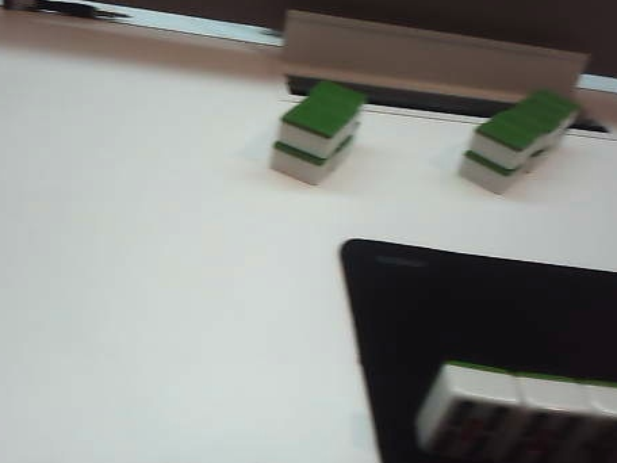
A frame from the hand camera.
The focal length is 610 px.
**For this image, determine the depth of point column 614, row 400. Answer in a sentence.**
Point column 614, row 400 sits 11.3 inches from the camera.

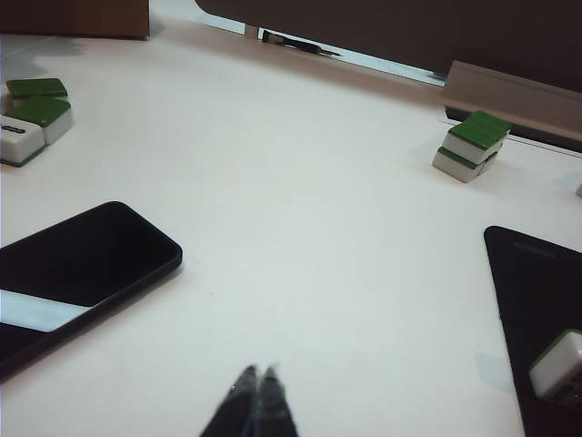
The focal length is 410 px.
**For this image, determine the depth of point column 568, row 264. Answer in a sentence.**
Point column 568, row 264 sits 14.2 inches from the camera.

